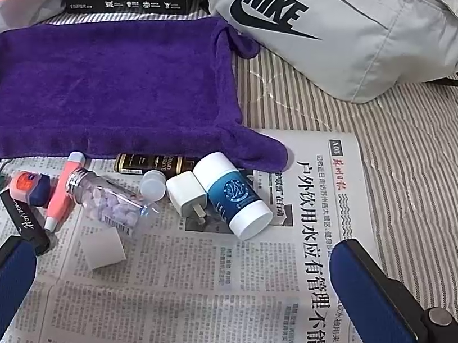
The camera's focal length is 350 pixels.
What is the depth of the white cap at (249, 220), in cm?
27.7
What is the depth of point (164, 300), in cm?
24.3
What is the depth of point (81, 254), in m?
0.277
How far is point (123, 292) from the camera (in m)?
0.251
